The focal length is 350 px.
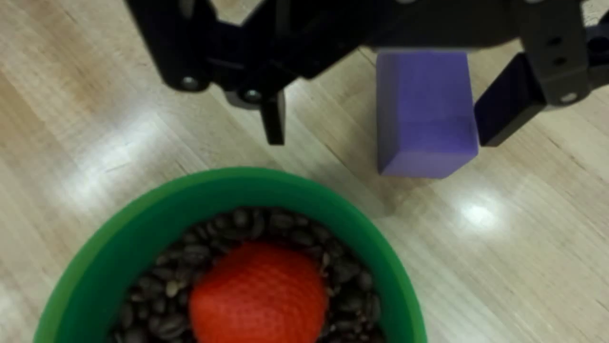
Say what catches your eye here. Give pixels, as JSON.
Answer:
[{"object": "purple rectangular foam-like block", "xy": [428, 109]}, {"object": "green bowl", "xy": [257, 187]}]

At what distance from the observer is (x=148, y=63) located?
228 mm

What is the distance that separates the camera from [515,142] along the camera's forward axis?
0.221m
